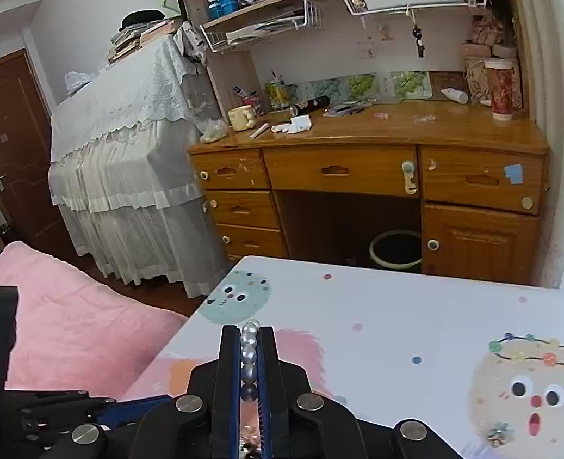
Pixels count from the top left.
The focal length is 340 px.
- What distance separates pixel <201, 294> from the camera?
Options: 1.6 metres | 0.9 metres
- 1.6 metres
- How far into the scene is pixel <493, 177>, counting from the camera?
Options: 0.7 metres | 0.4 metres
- 0.7 metres
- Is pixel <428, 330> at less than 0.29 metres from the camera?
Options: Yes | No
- No
